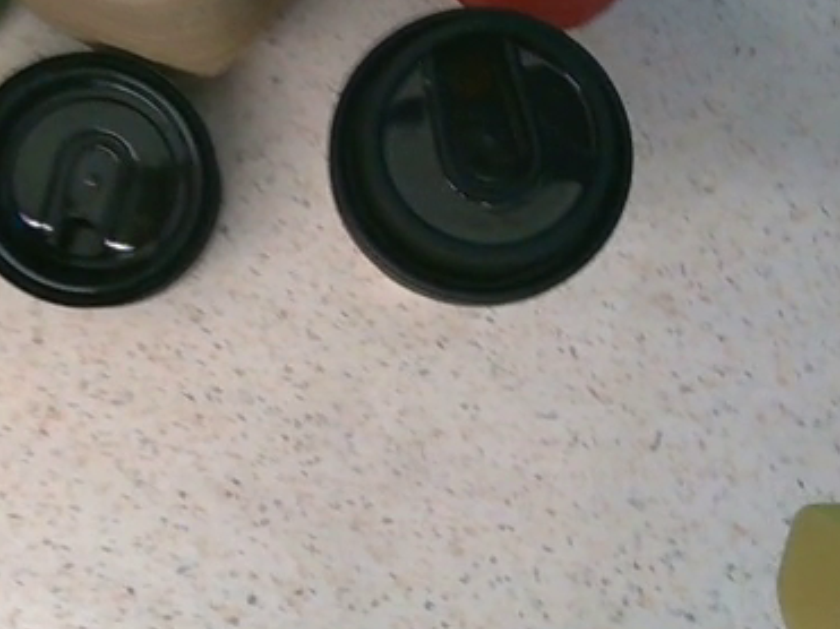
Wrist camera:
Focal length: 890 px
Operator: Someone faces the lens and wants the loose lid at pixel [87, 177]. Starting from the lidded coffee cup at pixel [483, 152], which way should they reach, their right or left?
Robot: right
Operator: If every pixel's y is replaced by the image height minus y, which side of the lidded coffee cup at pixel [483, 152] does the loose lid at pixel [87, 177] land on, left or right?
Robot: left
